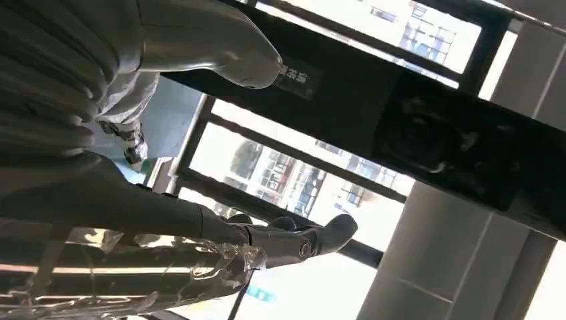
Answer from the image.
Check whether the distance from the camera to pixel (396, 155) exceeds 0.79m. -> No
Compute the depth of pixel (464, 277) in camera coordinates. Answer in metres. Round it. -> About 1.7m
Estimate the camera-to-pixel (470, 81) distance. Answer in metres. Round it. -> About 1.9m
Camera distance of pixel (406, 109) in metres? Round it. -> About 0.4m
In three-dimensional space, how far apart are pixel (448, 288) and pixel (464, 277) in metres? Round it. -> About 0.1m
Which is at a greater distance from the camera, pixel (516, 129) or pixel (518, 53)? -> Pixel (518, 53)
